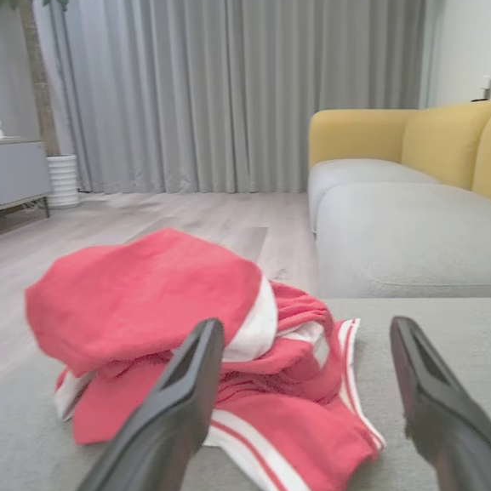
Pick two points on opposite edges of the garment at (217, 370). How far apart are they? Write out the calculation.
Real size: about 22.8 cm
Opposite edges: (26, 297), (377, 432)
Size in pixels = sqrt((377 - 26)^2 + (432 - 297)^2) = 376 px
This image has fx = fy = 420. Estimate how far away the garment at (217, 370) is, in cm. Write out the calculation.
Depth = focal length * real size / size in pixels = 420 * 22.8 / 376 = 25.5 cm
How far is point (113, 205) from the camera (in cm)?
312.7
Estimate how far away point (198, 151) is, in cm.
360.4
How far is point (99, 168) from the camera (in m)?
3.626
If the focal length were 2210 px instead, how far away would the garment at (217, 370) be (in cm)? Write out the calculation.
Depth = focal length * real size / size in pixels = 2210 * 22.8 / 376 = 134.0 cm
